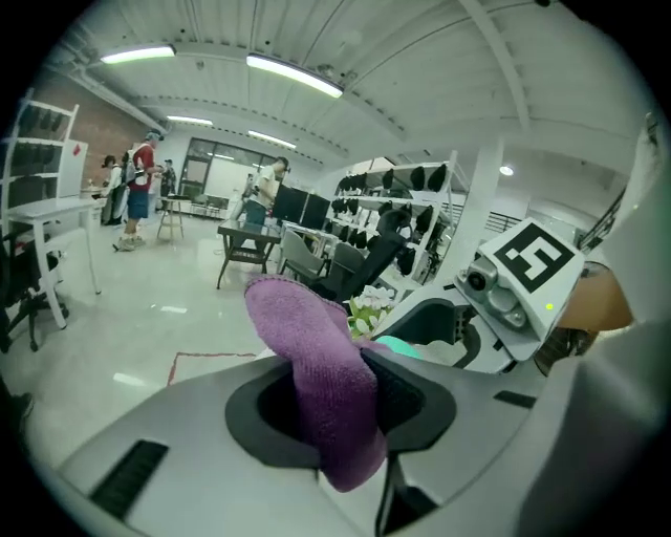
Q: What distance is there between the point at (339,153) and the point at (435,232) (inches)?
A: 144.2in.
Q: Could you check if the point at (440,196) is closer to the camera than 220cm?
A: Yes.
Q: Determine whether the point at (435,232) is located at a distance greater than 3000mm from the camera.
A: No.
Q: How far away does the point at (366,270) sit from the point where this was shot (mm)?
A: 796mm.
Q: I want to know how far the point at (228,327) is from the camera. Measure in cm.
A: 108.0cm.
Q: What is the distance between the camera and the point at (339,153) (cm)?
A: 360.5cm.
